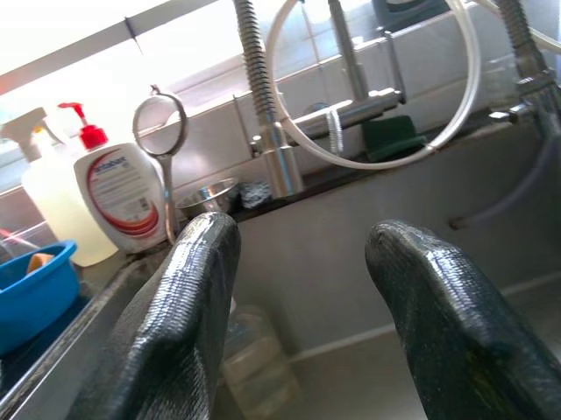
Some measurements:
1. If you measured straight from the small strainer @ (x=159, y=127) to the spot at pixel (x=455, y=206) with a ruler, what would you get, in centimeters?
It's about 38.1 centimetres.
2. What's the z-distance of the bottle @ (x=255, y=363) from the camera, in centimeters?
It's about 41.2 centimetres away.
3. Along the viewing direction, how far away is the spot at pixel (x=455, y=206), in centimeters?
Around 42.5 centimetres.
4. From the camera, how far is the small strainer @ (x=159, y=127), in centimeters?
Roughly 44.4 centimetres.
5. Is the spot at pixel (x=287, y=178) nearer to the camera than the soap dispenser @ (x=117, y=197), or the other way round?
That's the spot at pixel (x=287, y=178).
